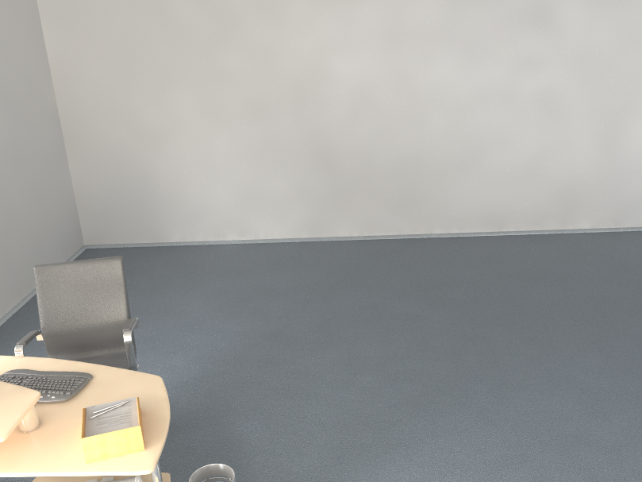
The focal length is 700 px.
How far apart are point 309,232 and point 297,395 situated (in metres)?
2.92

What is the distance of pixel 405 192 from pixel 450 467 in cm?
367

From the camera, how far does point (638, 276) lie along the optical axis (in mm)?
5861

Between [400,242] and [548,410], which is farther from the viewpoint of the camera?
[400,242]

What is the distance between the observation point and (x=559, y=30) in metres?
6.34

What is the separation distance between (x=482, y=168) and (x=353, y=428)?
3.55 meters

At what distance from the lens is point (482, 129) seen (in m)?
6.71

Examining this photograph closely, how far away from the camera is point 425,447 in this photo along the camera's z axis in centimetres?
390

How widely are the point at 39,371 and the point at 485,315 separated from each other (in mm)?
3244

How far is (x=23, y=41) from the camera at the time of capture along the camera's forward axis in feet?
20.9

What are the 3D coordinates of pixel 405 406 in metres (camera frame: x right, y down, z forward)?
(0.52, 1.02, 4.30)

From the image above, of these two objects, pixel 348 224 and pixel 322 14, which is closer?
pixel 322 14

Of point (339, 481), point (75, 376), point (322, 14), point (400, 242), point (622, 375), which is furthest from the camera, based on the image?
point (400, 242)

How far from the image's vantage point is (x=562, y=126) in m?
6.63

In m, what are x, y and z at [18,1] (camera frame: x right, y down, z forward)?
(-2.66, -2.11, 6.32)

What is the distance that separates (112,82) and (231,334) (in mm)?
2983

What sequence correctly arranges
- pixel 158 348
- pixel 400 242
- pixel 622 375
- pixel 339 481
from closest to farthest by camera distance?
1. pixel 339 481
2. pixel 622 375
3. pixel 158 348
4. pixel 400 242

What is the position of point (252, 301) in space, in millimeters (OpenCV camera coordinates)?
(-570, 505, 5916)

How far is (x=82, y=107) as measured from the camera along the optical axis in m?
6.96

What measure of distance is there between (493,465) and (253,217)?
4.10 m

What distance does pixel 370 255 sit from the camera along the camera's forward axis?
6.74 m

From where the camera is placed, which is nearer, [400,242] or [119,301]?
[119,301]

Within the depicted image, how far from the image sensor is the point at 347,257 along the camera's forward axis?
672cm
